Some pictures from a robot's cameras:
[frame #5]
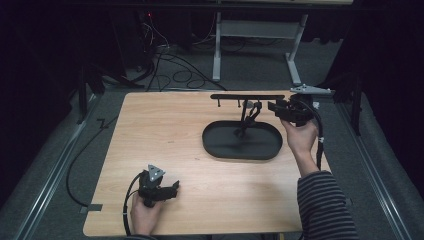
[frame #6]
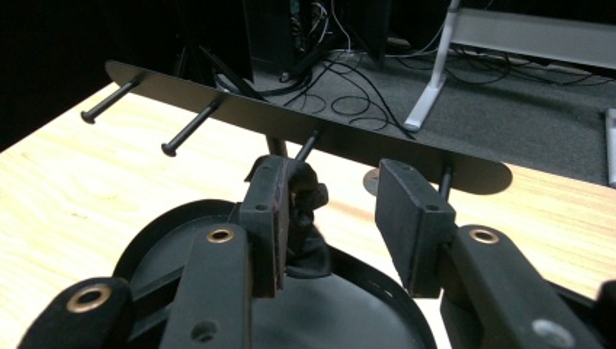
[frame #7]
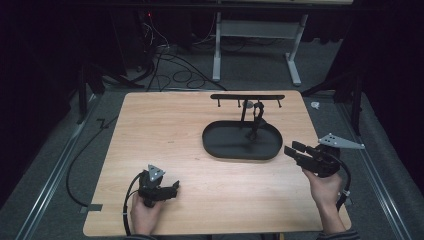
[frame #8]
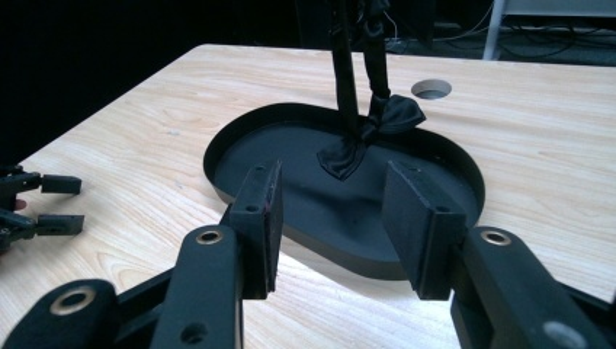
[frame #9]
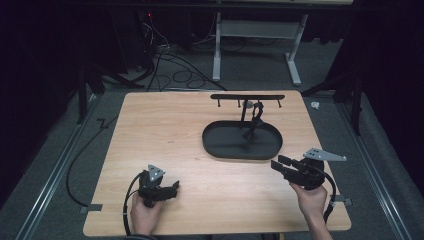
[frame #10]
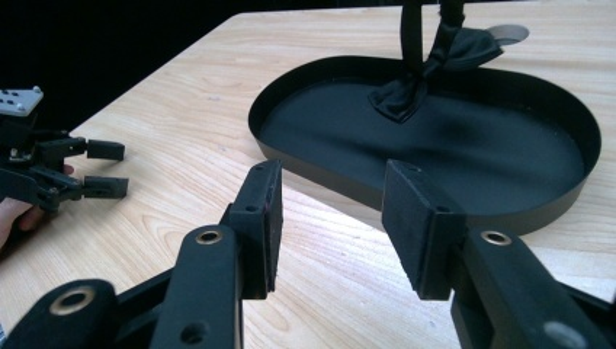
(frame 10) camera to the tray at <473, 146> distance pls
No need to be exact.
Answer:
around 0.25 metres
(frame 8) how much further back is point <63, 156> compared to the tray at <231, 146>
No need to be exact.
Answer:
around 0.09 metres
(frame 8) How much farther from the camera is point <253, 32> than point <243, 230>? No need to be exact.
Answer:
around 1.49 metres
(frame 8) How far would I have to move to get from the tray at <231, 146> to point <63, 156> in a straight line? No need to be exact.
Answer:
around 0.30 metres
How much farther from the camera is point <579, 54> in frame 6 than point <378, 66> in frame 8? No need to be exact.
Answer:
0.98 metres
